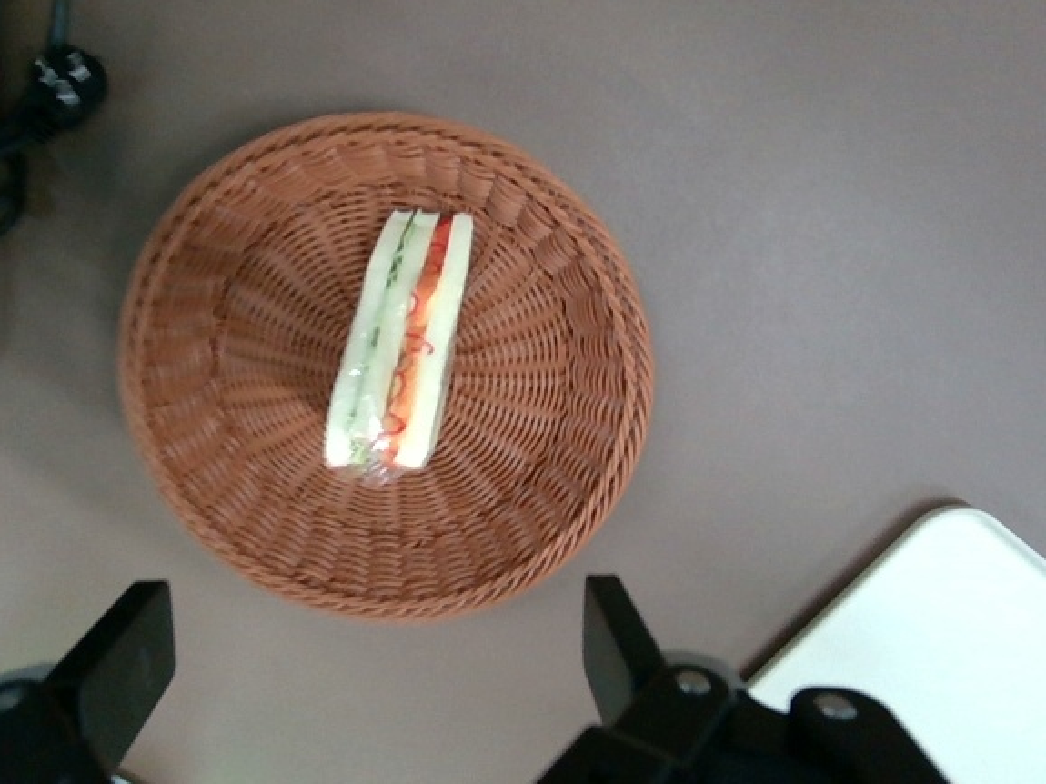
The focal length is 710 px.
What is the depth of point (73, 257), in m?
0.424
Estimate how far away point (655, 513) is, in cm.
46.6
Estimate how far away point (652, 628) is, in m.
0.491
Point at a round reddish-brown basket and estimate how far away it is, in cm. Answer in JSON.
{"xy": [228, 512], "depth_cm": 42.8}
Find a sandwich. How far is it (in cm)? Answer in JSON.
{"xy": [401, 337], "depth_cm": 34.5}
